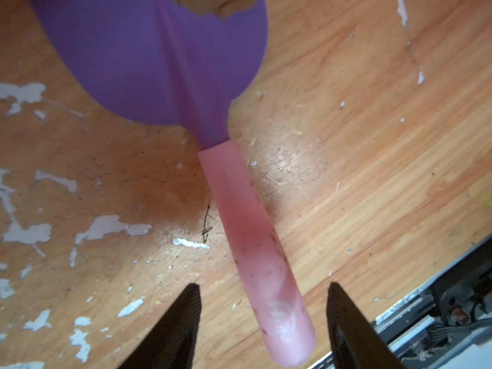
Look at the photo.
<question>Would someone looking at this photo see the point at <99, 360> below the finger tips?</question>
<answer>Yes.</answer>
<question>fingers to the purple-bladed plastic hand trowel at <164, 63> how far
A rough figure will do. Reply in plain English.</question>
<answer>Approximately 10 cm.</answer>
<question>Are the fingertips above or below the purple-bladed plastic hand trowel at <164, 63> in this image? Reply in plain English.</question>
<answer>In the image, the fingertips are below the purple-bladed plastic hand trowel at <164, 63>.</answer>
